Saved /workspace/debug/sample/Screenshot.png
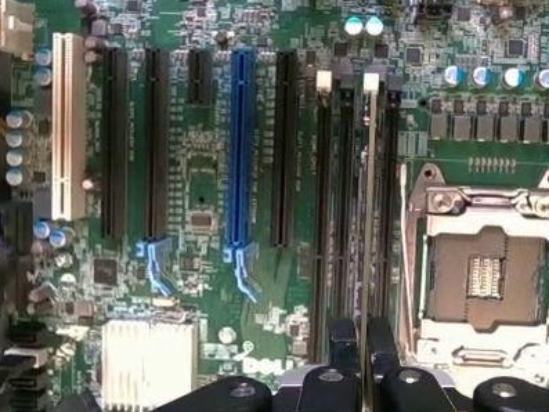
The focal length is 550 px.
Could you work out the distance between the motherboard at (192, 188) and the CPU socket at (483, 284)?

approx 14 cm

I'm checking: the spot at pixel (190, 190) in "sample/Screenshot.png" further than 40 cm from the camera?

no

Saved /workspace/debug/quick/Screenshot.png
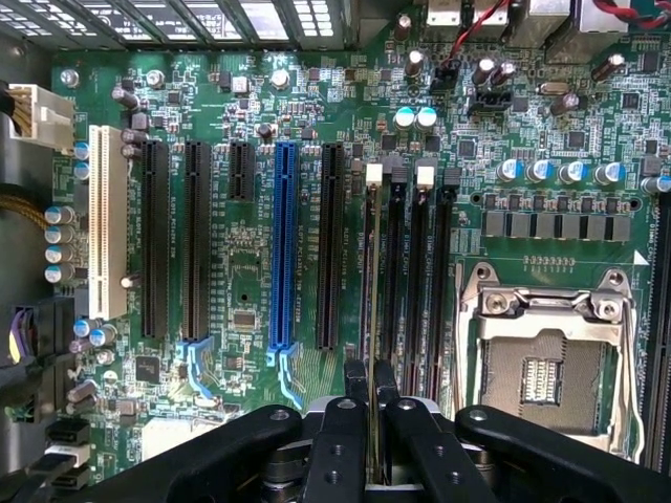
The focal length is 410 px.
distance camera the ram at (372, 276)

18 cm.

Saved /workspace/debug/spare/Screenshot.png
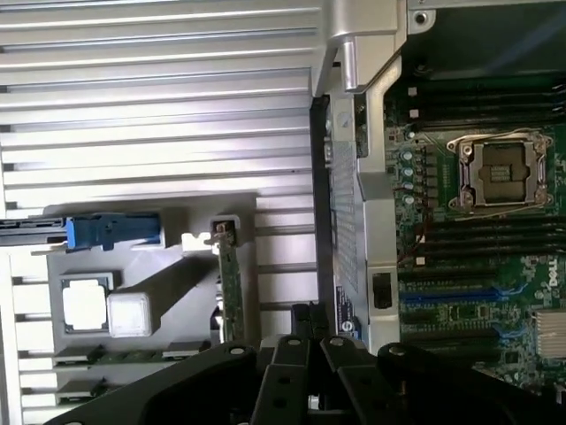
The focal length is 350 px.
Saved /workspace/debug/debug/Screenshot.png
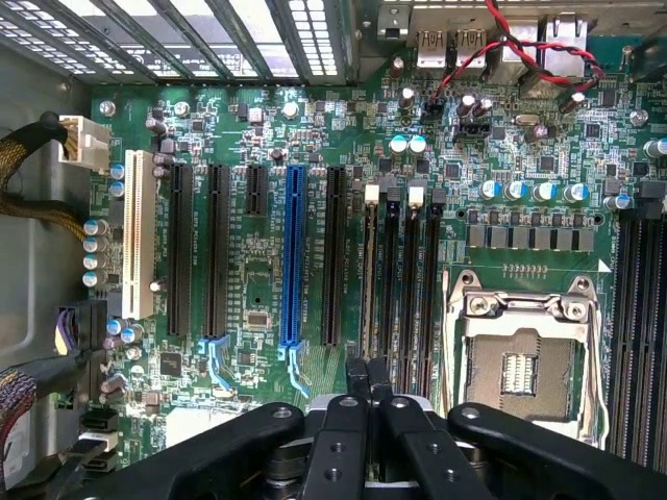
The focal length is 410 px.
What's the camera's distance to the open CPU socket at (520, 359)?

20 cm from the camera.

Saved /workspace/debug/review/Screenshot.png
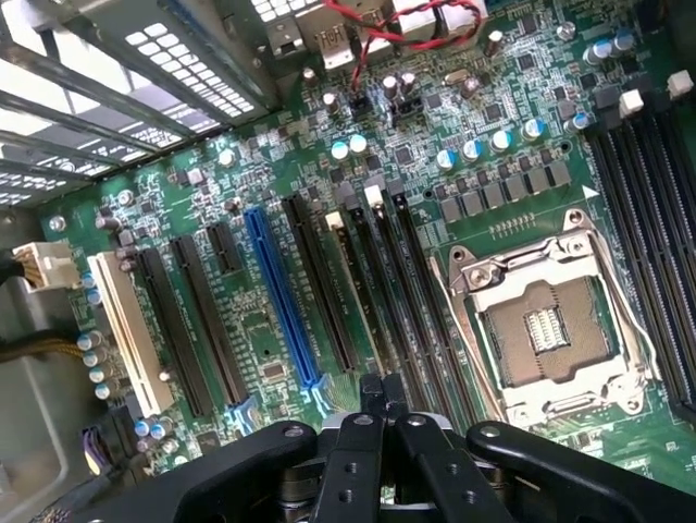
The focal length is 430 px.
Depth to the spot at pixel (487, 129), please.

Depth: 20 cm.

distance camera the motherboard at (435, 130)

About 20 cm.

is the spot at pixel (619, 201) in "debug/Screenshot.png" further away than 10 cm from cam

yes

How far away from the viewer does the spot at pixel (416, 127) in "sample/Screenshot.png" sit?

It's 25 cm away.

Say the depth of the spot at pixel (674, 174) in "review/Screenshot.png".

19 cm or so.

